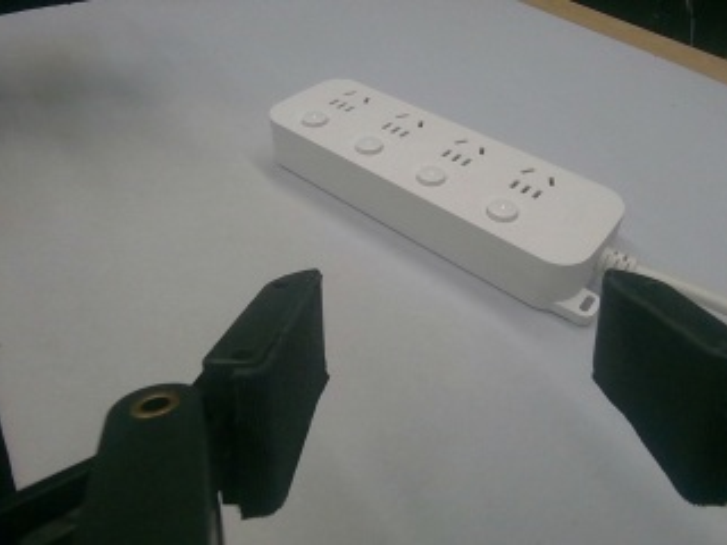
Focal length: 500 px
**Question:** Say the depth of point column 26, row 57. (Unit: cm) Round it.
**Answer:** 43

**Question:** how far between point column 26, row 57 and point column 378, row 353
(Unit: cm) Round it.
**Answer:** 41

**Question:** Find the real distance, not the image one, between point column 71, row 257 and point column 55, row 216. (Unit: cm) Round it.
**Answer:** 4

**Question:** What's the as-the-crow-flies distance from point column 394, row 398 to point column 76, row 207, in cm? Round it.
**Answer:** 21

**Question:** Find the distance between point column 512, row 316 and the camera. (Unit: cm) Round it.
**Answer:** 22

**Question:** Estimate depth: point column 378, row 353. (Unit: cm) Round it.
**Answer:** 21

